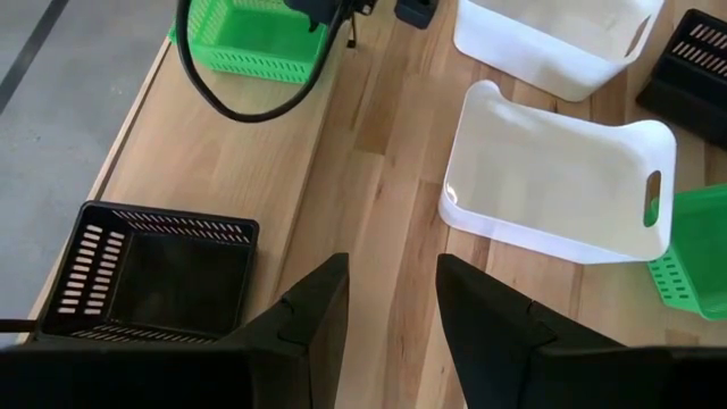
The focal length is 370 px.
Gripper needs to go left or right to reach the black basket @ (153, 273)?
left
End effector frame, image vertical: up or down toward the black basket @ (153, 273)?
down
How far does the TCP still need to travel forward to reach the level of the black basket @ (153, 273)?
21.8 cm
